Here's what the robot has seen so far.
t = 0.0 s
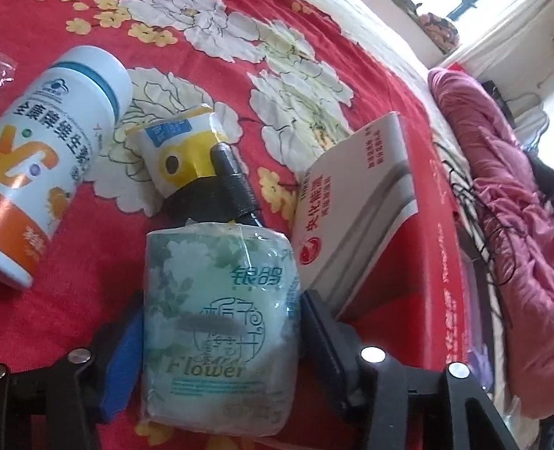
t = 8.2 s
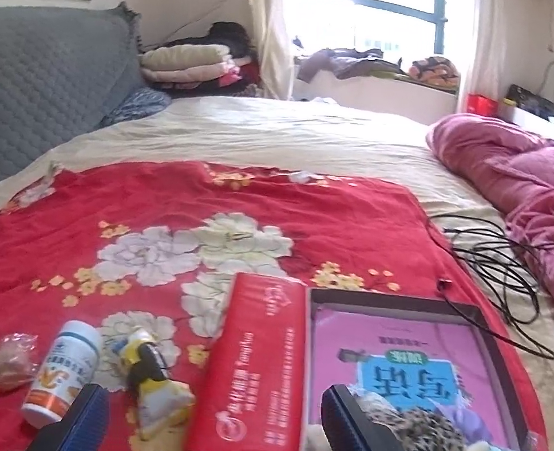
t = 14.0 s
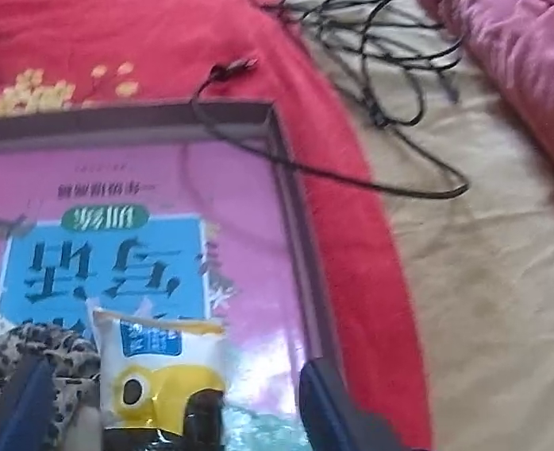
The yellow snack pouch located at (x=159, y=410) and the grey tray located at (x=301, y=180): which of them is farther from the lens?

The grey tray

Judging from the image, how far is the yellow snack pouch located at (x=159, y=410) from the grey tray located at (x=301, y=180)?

About 177 millimeters

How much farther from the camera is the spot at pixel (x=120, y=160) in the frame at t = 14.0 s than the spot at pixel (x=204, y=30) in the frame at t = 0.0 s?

54 millimeters

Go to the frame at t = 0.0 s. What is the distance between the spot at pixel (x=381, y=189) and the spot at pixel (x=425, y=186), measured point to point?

About 25 millimeters

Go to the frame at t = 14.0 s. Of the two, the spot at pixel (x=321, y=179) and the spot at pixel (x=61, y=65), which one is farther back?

The spot at pixel (x=61, y=65)

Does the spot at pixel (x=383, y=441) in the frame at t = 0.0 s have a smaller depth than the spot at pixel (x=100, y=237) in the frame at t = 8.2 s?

Yes

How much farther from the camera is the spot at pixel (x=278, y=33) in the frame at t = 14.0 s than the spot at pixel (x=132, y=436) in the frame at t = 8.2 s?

190 millimeters

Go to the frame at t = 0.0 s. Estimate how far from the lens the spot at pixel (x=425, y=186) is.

About 141 millimeters

